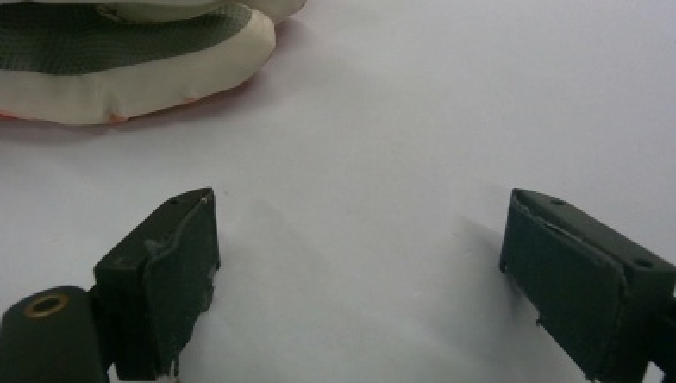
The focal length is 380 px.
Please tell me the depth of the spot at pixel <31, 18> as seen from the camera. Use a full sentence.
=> Seen from the camera, the spot at pixel <31, 18> lies at a depth of 11.5 centimetres.
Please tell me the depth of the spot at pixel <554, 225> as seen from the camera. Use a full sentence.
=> Seen from the camera, the spot at pixel <554, 225> lies at a depth of 7.8 centimetres.
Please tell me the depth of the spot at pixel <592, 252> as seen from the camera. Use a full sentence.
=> Seen from the camera, the spot at pixel <592, 252> lies at a depth of 6.7 centimetres.
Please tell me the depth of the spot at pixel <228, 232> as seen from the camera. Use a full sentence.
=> Seen from the camera, the spot at pixel <228, 232> lies at a depth of 10.9 centimetres.
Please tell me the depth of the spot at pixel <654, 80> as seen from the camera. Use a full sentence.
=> Seen from the camera, the spot at pixel <654, 80> lies at a depth of 15.8 centimetres.
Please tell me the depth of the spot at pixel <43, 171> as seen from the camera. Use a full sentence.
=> Seen from the camera, the spot at pixel <43, 171> lies at a depth of 12.2 centimetres.
